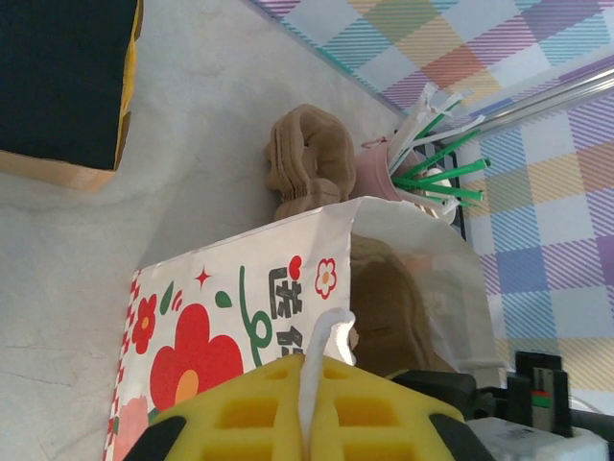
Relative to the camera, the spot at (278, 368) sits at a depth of 81 mm.
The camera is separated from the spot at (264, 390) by 71 mm.
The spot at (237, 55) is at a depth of 494 mm.
